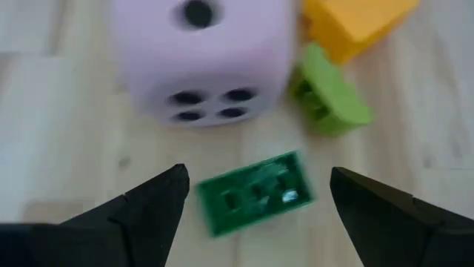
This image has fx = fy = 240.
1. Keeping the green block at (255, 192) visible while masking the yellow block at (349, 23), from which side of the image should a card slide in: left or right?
Right.
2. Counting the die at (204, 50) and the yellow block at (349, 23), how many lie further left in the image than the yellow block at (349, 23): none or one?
One.
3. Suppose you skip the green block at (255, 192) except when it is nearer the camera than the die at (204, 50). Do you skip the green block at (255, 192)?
Yes.
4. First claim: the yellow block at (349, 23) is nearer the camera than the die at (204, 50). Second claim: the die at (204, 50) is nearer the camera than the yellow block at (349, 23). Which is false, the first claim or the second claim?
The first claim.
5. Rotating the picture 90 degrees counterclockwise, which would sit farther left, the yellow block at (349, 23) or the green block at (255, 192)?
The yellow block.
